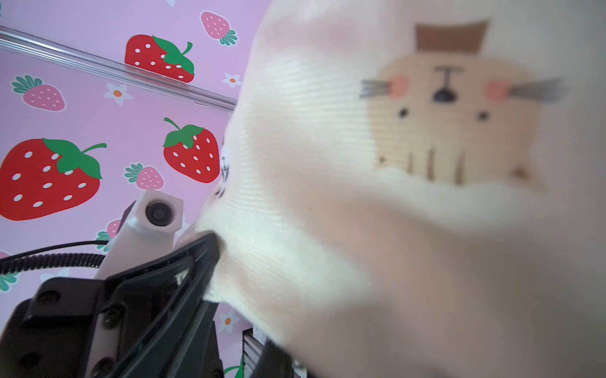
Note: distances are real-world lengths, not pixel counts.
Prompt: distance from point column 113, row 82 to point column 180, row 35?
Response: 252 mm.

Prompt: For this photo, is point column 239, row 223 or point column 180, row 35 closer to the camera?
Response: Point column 239, row 223.

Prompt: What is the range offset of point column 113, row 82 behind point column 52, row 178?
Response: 99 mm.

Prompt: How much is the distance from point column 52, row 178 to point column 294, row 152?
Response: 739 mm.

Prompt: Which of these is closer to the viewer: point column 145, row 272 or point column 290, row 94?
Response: Point column 290, row 94.

